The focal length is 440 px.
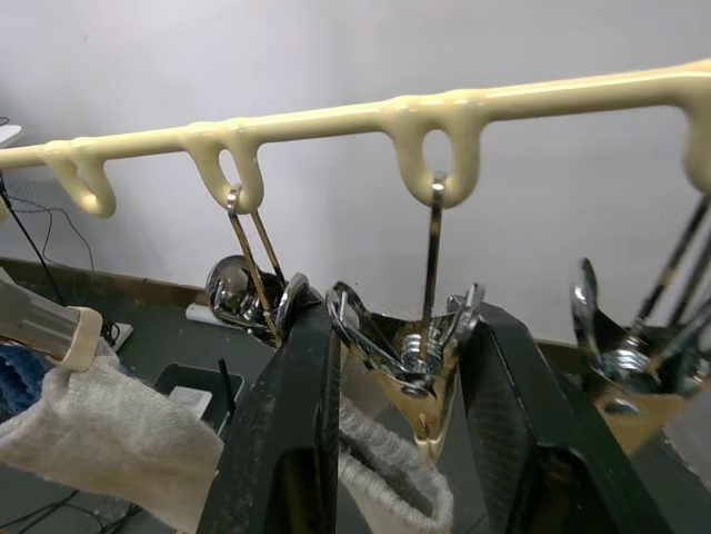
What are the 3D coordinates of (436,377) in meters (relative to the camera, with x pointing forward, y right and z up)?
(0.086, 0.016, -0.022)

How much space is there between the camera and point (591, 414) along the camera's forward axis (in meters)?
0.07

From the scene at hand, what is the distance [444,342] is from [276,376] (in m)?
0.03

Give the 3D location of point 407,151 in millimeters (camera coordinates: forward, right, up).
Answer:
(87, 10, 23)

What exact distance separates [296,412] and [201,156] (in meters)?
0.06

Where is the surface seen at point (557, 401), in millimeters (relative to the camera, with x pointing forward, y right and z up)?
(66, 30, -21)

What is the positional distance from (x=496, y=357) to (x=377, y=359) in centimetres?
2.4

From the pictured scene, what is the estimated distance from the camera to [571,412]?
0.06m

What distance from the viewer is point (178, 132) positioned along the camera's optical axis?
0.320ft

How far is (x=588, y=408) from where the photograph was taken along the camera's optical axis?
0.07 m

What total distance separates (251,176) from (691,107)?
0.09 metres

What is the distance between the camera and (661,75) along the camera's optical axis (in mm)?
83

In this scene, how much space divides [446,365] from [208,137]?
0.07 metres

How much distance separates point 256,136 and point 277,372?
5.1cm

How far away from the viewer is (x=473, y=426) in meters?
0.08

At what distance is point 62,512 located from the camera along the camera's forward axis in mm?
866

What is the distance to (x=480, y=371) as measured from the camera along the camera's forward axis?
80mm

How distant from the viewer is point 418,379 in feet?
0.28
